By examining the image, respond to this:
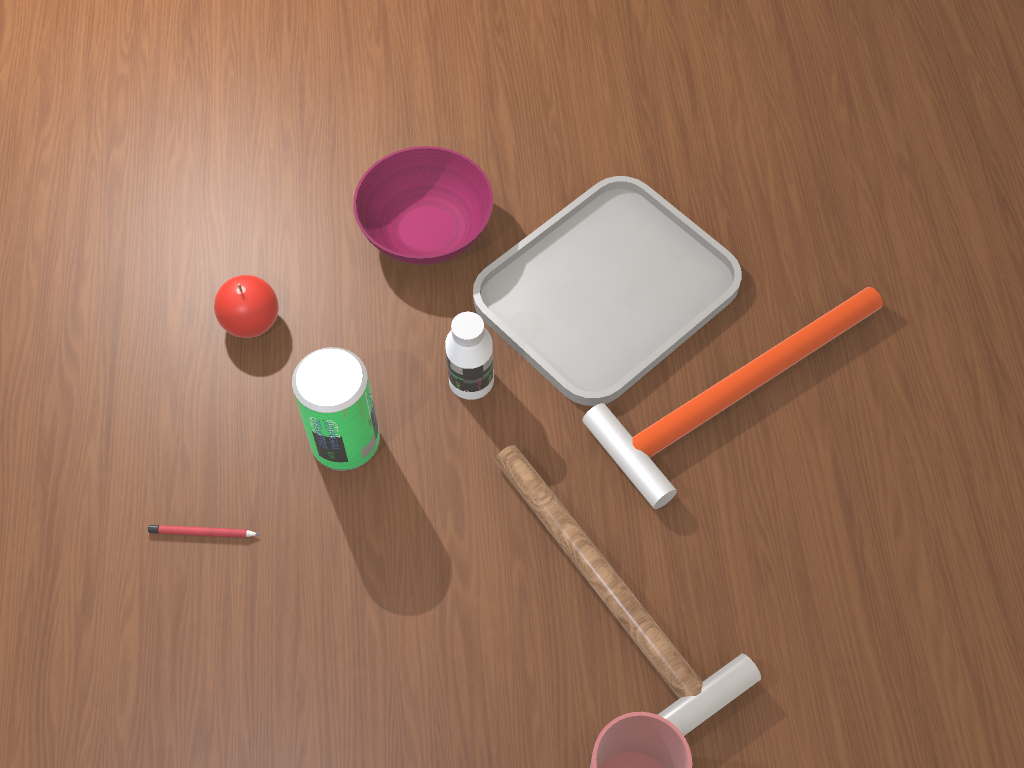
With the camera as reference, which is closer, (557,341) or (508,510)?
(508,510)

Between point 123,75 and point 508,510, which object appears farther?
point 123,75

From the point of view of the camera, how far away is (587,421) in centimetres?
125.0

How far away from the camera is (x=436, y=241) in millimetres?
1372

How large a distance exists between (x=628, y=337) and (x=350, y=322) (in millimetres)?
278

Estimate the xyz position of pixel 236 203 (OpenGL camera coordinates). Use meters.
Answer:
(-0.292, 0.191, -1.404)

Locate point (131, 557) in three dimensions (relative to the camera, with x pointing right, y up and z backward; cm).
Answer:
(-34.6, -15.8, -120.5)

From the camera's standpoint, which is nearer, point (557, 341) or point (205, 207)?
point (557, 341)

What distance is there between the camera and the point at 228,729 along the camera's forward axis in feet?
3.697

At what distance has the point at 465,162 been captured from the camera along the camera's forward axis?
1.368 meters

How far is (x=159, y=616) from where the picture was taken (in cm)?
117.7

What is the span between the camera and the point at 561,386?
1276 mm

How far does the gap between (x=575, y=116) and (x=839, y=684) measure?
0.672 meters

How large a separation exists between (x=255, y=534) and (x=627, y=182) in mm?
532

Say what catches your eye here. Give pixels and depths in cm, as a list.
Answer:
- bottle (469, 357): 122.0 cm
- tray (606, 289): 134.2 cm

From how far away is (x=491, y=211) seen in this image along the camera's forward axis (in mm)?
1332

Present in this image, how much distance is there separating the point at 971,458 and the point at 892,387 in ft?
0.327

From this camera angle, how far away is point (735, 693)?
3.668 ft
